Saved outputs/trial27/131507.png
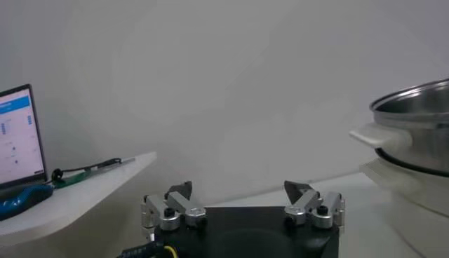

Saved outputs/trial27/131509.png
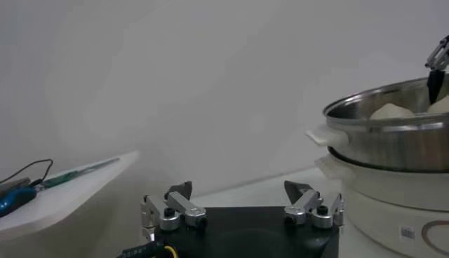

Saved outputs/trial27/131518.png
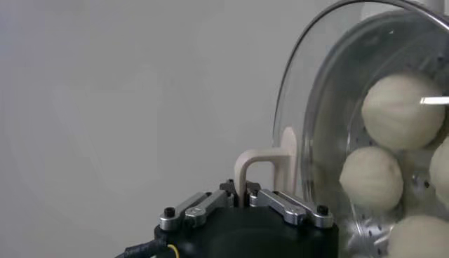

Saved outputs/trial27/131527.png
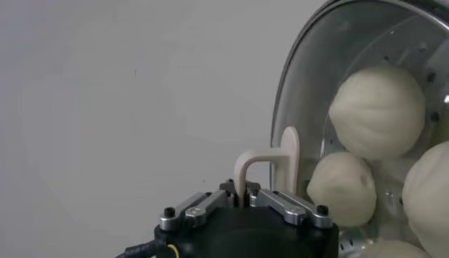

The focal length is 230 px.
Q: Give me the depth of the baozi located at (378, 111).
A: 0.175 m
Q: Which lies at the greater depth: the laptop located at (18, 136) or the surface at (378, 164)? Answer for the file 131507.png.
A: the laptop located at (18, 136)
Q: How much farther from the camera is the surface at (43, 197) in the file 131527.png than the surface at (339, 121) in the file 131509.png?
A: 0.122 m
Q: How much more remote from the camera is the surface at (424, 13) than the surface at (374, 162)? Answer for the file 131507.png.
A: 0.189 m
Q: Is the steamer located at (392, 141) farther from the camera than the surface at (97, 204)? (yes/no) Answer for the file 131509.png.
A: no
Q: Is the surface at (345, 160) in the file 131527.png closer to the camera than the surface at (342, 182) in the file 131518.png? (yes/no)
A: yes
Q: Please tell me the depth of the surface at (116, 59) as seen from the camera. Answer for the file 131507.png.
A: 0.650 m
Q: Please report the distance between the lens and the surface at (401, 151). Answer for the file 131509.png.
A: 0.297 m
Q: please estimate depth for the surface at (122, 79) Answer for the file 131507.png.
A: 0.659 m
